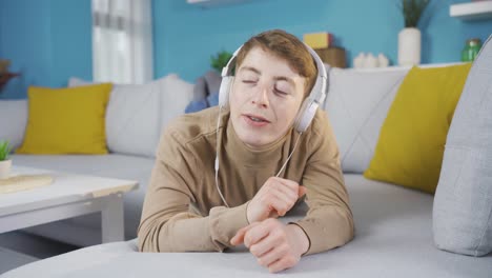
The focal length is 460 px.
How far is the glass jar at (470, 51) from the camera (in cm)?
268.5
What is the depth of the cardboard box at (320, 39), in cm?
329.2
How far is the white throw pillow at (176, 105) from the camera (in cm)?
241.2
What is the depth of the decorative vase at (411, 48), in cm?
293.6
